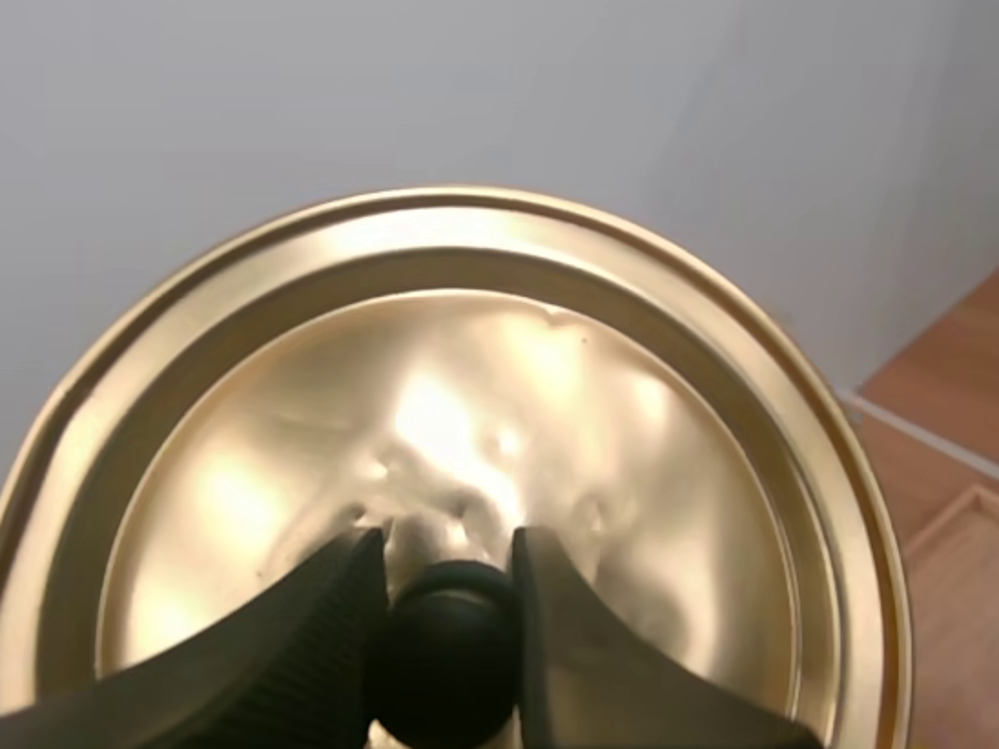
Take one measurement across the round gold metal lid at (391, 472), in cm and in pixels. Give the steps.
Physical size ≈ 16.3 cm
Endpoints: (27, 437), (887, 522)
Size in the image = √((887 - 27)² + (522 - 437)²) = 864 px
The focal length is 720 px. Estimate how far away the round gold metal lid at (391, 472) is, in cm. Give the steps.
Distance from the camera = focal length × physical size / size in the image = 720 × 16.3 / 864 = 13.6 cm
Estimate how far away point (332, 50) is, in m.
0.36
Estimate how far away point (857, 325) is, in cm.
70.3
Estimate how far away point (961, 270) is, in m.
0.76
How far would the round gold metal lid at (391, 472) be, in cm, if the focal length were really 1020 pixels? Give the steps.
Distance from the camera = focal length × physical size / size in the image = 1020 × 16.3 / 864 = 19.2 cm
